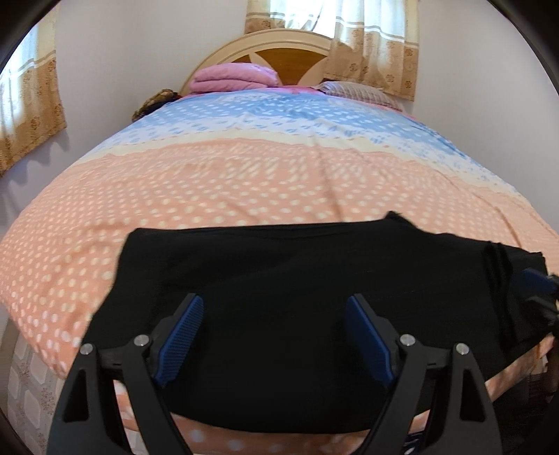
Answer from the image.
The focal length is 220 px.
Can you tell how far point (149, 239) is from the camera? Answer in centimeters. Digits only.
15.4
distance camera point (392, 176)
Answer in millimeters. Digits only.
290
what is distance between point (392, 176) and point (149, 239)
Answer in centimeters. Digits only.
33.4
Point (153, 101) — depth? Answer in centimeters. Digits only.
120.6
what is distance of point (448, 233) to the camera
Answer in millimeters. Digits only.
165
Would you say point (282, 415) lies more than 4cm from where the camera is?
yes
